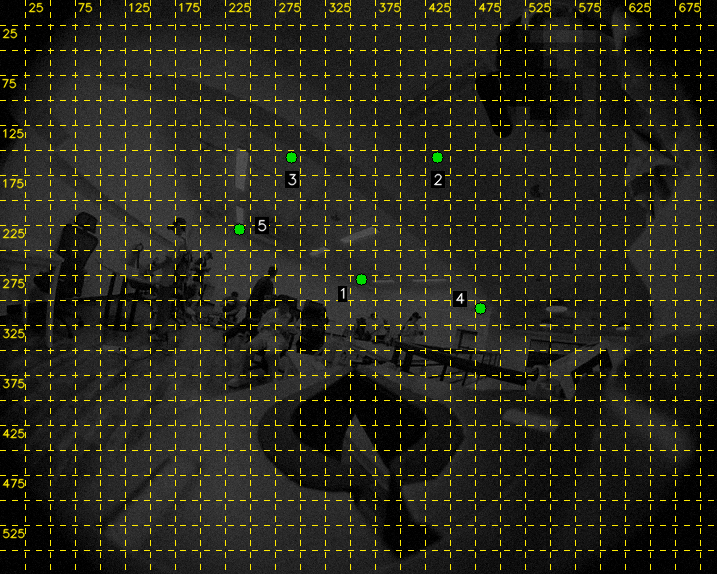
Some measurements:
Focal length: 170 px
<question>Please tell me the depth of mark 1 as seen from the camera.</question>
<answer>6.19 m or so.</answer>
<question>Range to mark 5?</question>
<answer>It's 4.92 m away.</answer>
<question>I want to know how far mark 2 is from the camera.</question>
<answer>It's 1.80 m away.</answer>
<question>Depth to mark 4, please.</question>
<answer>I'd estimate 4.76 m.</answer>
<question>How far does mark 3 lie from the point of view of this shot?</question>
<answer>Looks like 2.49 m.</answer>
